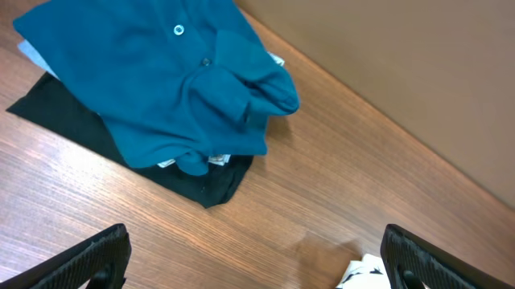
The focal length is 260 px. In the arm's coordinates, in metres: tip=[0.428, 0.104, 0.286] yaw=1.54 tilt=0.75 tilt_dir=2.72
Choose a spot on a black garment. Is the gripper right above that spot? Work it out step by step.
Black garment: at (49, 107)
Going straight down, the gripper lands at: (186, 213)
Error right in the image: about -0.178 m
Error up in the image: about 0.130 m
Image right, in the arm's axes = (cos(yaw), sin(yaw)) = (cos(1.54), sin(1.54)) = (0.031, 1.000)
Image up, in the arm's axes = (-sin(yaw), cos(yaw)) = (-1.000, 0.031)
Move = error right * image right + error up * image up = -0.178 * (0.031, 1.000) + 0.130 * (-1.000, 0.031) = (-0.136, -0.174) m
Target = tip + move = (0.428, 0.104) + (-0.136, -0.174) = (0.292, -0.070) m
Distance to move = sqrt((-0.136)^2 + (-0.174)^2) = 0.221 m
Lined up (within 0.02 m)? 0.221 >= 0.02, so no
